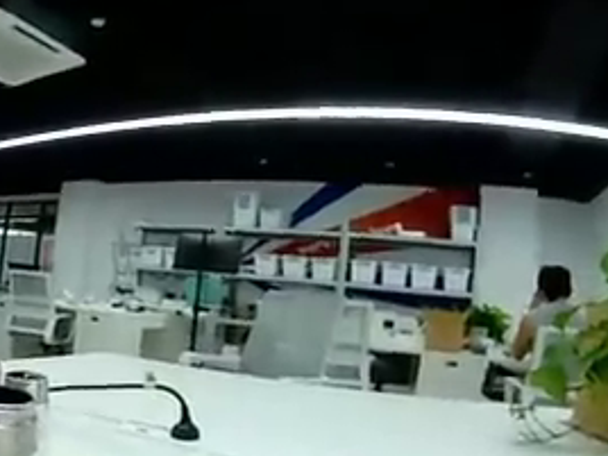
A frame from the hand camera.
Question: Camera distance of pixel column 522, row 205?
(A) 36.0 ft (B) 16.6 ft
Answer: B

Question: Taking pixel column 443, row 359 as the reference, how far behind it is pixel column 507, row 252 in depth?
(A) 24.9 ft (B) 13.6 ft (C) 7.5 ft
Answer: C

Question: What's farther from the viewpoint: pixel column 461, row 384 or pixel column 250, row 209?
(A) pixel column 461, row 384 (B) pixel column 250, row 209
Answer: B

Question: Please tell me the depth of pixel column 28, row 193 as seen from the camera.
(A) 18.2 ft (B) 35.3 ft
Answer: A

